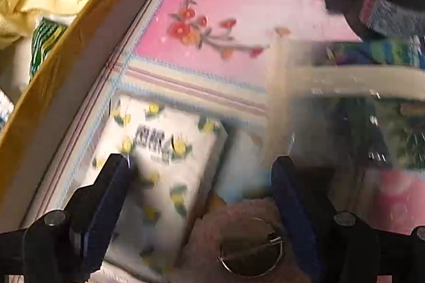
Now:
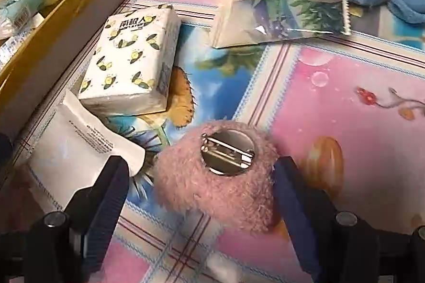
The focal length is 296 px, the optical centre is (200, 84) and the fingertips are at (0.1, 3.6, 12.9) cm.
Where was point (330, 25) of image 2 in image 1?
out of view
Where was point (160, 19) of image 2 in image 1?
[198, 156]
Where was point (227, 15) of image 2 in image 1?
[284, 117]
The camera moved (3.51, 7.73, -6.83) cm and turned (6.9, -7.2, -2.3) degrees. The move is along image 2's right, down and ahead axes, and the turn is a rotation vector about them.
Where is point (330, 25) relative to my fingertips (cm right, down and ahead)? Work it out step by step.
Match in image 1: out of view, so can't triangulate
Depth: about 14.7 cm
Right of the camera: about 7.0 cm
Down from the camera: about -3.2 cm
From the fingertips = (right, down, depth) - fingertips = (7.0, -3.2, 14.7) - (0.1, 3.6, 12.9) = (6.9, -6.8, 1.8) cm
Would the fingertips close on that exact spot? no
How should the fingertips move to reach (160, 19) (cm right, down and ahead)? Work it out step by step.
Match in image 1: (198, 156)
Lens distortion: small
Without the rotation = (198, 156) rotated by (-6.9, 7.2, 2.3) degrees = (232, 196)
Parallax in y = 196 - 19 = 177 px
Pixels from centre = 196 - 84 = 112 px
Depth = (focal length * move down - pixels from centre * move ahead) / parallax = (296 * 7.73 - 112 * (-6.83)) / 177 = (2288.08 - (-764.96)) / 177 = 3053.04 / 177 = 17.2 cm
Right of the camera = (x - centre x) * depth / focal length = (160 - 200) * 17.2 / 296 = -2.3 cm
Down from the camera = (y - centre y) * depth / focal length = (19 - 84) * 17.2 / 296 = -3.8 cm
From the fingertips = (right, down, depth) - fingertips = (-2.3, -3.8, 17.2) - (0.1, 3.6, 12.9) = (-2.4, -7.4, 4.3) cm
Would the fingertips close on that exact spot? no
